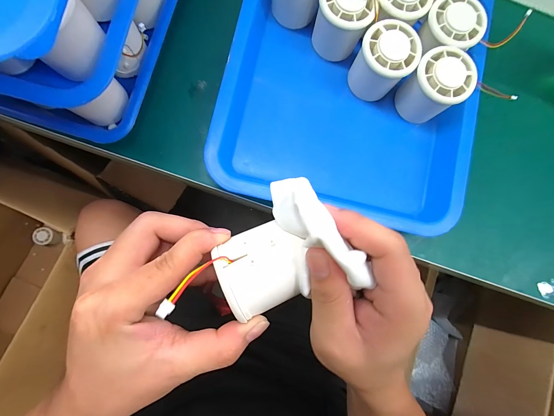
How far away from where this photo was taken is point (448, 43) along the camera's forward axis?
255 mm

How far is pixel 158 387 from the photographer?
148mm

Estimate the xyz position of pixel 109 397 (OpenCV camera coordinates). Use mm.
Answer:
(-90, 101, 141)

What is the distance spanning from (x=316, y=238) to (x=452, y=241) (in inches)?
9.83

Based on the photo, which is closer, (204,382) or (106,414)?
(106,414)

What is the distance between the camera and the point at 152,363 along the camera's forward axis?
0.477 ft

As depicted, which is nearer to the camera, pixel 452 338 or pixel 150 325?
pixel 150 325

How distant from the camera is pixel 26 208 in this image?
2.130ft

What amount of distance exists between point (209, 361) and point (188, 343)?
0.64 inches

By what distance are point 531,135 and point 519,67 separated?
0.273 ft

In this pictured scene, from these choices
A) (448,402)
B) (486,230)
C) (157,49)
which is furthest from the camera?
(448,402)

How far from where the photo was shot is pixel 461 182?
0.880ft

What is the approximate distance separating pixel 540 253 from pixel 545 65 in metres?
0.22

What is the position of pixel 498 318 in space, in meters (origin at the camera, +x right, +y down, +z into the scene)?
(0.592, 0.295, 0.704)

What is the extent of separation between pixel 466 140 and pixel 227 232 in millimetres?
264

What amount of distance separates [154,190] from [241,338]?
0.60 meters

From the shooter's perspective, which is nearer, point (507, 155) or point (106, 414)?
point (106, 414)

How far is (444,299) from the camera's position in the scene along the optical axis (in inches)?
35.33

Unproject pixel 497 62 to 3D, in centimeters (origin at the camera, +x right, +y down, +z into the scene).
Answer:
(27.3, -18.0, 32.6)

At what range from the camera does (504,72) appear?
1.075ft

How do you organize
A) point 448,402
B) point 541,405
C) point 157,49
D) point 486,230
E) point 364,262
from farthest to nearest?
point 448,402, point 541,405, point 486,230, point 157,49, point 364,262

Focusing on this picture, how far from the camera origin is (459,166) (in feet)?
0.89

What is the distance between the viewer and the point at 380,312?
0.14m
